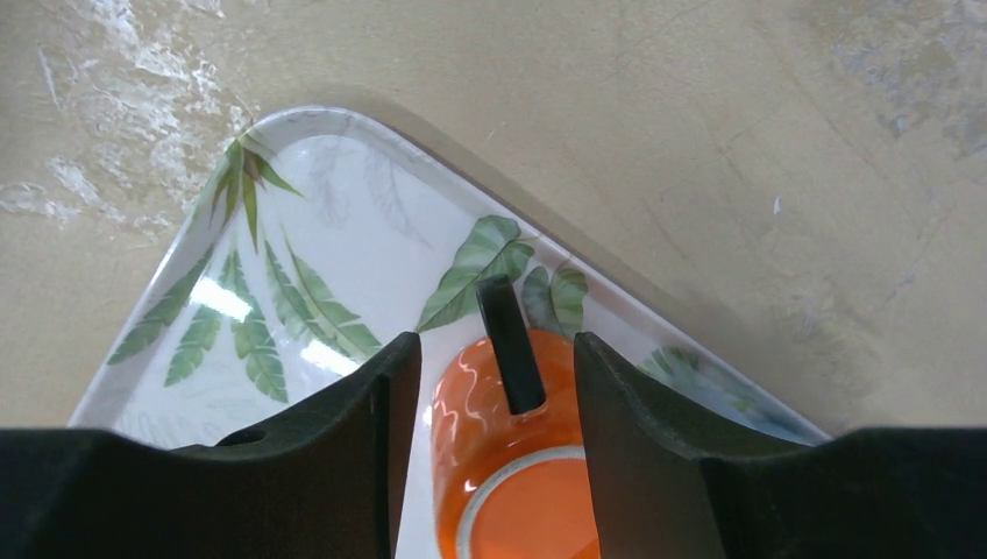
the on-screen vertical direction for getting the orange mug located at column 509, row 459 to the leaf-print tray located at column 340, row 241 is up
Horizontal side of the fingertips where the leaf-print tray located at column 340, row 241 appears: left
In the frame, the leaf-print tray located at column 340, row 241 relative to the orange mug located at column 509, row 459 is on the left.
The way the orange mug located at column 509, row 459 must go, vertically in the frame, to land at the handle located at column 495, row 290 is up.
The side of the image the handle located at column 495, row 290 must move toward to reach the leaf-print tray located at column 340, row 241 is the left.
